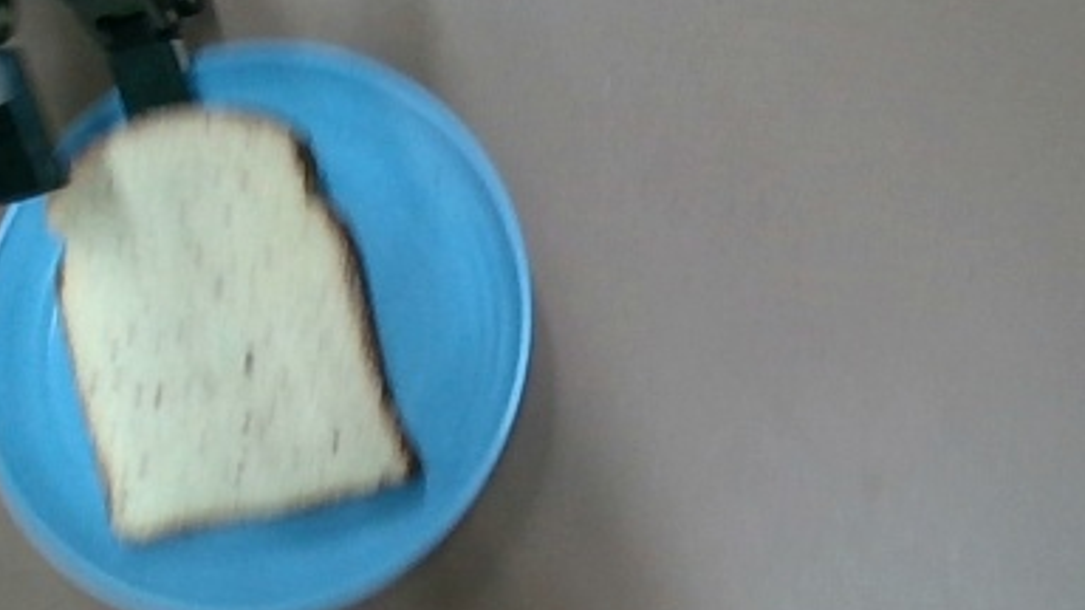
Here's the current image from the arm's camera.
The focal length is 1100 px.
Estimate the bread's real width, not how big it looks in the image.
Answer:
about 4.2 inches
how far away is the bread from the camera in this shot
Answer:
about 14.5 inches
